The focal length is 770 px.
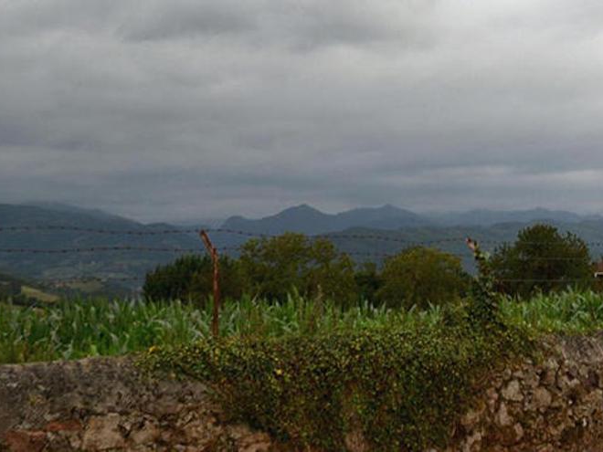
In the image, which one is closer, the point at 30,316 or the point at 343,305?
the point at 30,316

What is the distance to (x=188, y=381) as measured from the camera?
6.24 m

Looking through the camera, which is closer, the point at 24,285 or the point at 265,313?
the point at 265,313

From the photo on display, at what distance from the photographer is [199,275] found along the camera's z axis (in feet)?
142

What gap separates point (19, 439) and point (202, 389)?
4.87ft

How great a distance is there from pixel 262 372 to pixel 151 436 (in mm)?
1091

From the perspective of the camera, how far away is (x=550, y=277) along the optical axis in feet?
138

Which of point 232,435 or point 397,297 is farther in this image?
point 397,297

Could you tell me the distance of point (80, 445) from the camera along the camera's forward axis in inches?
223

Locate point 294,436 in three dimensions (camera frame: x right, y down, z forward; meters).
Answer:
(-0.06, 1.82, 6.65)

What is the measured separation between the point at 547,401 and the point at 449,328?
1.49 m

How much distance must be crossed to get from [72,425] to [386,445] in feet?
9.77

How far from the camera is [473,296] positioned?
8.67m

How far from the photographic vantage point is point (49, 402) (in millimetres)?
5565

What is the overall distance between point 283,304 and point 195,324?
1815 mm

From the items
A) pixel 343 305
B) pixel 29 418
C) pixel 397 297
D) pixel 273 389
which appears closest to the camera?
pixel 29 418

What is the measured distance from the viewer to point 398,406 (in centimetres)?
727

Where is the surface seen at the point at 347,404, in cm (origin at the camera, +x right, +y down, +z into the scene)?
(42, 162, 699)

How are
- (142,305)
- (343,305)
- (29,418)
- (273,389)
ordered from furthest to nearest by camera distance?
(343,305), (142,305), (273,389), (29,418)

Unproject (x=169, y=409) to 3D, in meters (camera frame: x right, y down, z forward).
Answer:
(-1.05, 1.46, 6.08)

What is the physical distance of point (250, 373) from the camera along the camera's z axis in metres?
6.49

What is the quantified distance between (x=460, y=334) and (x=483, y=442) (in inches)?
44.1

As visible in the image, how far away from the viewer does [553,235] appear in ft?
161
